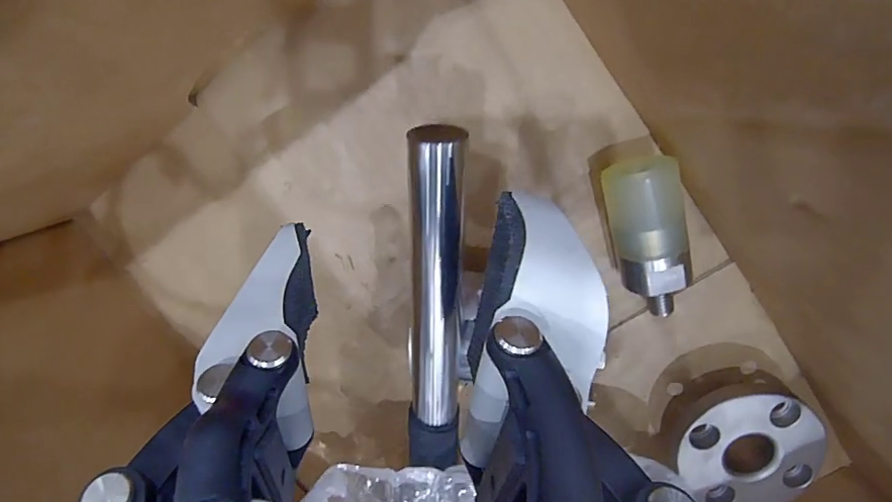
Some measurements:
Prompt: Does the width of the yellowish cap exceed 6 cm? Return a boolean.
Response: False

Prompt: Estimate depth: the round steel flange. Roughly is fine.
Response: Approx. 19 cm

Prompt: How far is the yellowish cap at [645, 224] to the round steel flange at [746, 457]? Roughly is fine.
Response: Approx. 11 cm

